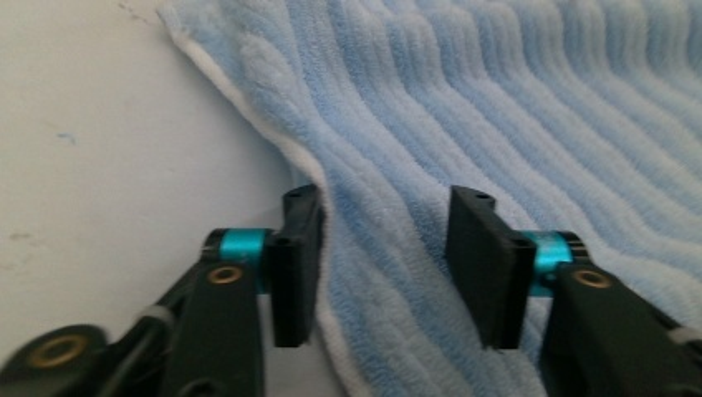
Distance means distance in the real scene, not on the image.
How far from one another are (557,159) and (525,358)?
0.238 ft

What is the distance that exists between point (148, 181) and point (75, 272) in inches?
1.28

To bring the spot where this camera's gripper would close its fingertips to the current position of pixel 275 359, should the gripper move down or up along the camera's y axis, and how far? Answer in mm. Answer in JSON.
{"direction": "down", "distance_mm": 35}

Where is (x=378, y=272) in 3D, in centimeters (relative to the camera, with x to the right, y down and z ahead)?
(0.7, 1.9, 9.2)

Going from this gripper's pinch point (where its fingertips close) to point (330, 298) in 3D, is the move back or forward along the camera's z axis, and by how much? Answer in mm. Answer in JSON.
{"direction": "back", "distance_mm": 26}

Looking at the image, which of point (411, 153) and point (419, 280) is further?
point (411, 153)

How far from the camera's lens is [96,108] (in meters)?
0.126

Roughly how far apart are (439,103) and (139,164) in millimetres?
107

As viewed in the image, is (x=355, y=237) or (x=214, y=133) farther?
(x=214, y=133)

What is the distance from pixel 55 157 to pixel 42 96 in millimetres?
28

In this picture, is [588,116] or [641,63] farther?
[641,63]

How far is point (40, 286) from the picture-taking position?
9.7 centimetres

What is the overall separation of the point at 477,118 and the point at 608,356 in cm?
9.8

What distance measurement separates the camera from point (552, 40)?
0.518 feet

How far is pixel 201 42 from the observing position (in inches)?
4.90

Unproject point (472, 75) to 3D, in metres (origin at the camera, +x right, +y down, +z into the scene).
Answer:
(0.050, -0.051, 0.148)

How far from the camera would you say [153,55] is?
14.0 cm

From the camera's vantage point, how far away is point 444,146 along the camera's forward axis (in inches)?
4.77

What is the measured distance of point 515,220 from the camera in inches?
4.17

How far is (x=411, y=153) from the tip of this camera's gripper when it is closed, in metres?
0.025

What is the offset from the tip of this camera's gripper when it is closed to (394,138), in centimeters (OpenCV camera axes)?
(0.5, -2.8, 0.6)

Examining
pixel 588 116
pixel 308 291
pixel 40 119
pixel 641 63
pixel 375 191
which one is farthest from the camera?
pixel 641 63

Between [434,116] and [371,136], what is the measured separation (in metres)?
0.028

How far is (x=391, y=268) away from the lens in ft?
0.305

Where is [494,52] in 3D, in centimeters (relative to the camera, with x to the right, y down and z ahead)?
(6.0, -6.1, 14.9)

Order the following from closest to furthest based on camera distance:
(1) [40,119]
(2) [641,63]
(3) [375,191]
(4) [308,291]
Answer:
(4) [308,291], (3) [375,191], (1) [40,119], (2) [641,63]

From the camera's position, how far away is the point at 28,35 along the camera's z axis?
13.8cm
